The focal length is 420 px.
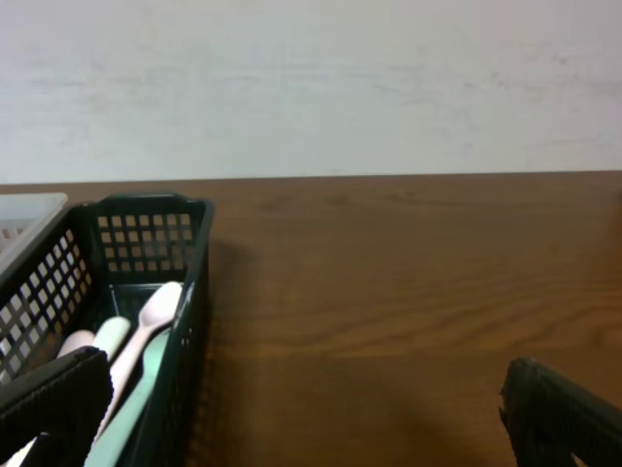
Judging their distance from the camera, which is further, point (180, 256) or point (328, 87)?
point (328, 87)

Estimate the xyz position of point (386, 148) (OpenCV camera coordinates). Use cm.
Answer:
(11.0, -12.3, 61.0)

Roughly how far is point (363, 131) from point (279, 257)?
0.253 m

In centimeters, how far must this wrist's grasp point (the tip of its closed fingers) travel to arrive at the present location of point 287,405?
20.8

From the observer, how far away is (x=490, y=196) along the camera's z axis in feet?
1.865

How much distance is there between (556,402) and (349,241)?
1.279ft

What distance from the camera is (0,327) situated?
259mm

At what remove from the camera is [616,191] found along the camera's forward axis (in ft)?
1.927

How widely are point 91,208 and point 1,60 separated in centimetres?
30.6

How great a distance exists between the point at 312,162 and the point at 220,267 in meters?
0.250

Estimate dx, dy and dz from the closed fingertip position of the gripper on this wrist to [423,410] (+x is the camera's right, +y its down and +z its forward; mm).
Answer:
(77, 84, 187)

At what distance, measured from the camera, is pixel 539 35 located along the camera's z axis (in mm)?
548

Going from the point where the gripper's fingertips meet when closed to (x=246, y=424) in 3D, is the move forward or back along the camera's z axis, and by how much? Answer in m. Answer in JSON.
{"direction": "forward", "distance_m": 0.177}

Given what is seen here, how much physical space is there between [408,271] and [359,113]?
262 millimetres

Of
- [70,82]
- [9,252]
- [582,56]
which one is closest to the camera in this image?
[9,252]

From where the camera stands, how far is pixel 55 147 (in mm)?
560

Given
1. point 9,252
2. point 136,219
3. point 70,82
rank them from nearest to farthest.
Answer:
1. point 9,252
2. point 136,219
3. point 70,82

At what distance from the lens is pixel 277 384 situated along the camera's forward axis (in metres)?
0.300

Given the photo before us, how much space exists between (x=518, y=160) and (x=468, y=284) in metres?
0.329

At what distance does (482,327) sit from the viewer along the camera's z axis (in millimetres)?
351

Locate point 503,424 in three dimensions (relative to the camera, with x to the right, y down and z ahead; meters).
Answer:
(0.125, 0.124, 0.273)

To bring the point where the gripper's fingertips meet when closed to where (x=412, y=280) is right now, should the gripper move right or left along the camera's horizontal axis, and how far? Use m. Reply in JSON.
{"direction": "right", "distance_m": 0.099}

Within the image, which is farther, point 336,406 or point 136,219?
point 136,219

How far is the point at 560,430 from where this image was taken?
77mm

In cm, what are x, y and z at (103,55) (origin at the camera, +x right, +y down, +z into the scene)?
(-25.5, -21.9, 50.6)

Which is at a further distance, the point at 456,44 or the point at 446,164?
the point at 446,164

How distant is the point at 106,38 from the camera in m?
0.498
